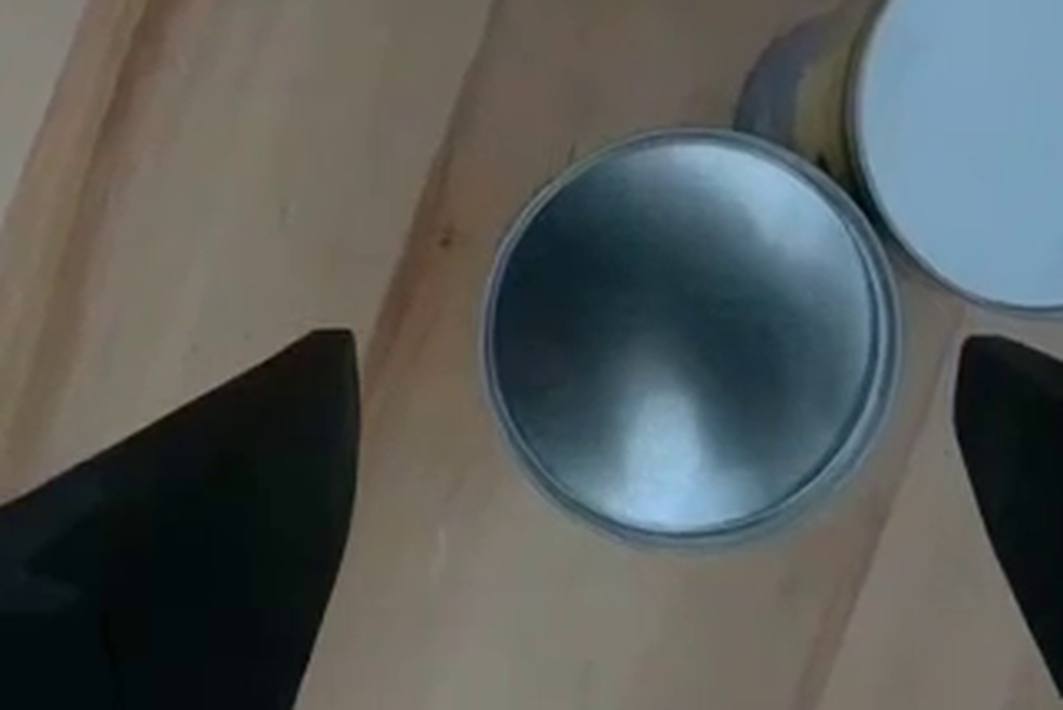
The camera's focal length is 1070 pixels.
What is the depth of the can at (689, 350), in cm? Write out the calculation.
Real size ~ 6.8 cm
Edges: (689, 130), (689, 543)
Apparent size = 543 - 130 = 413 px
Depth = focal length * real size / apparent size = 1070 * 6.8 / 413 = 17.6 cm
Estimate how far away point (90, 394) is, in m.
0.259
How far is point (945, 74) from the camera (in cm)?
17.5
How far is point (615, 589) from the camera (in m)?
0.266
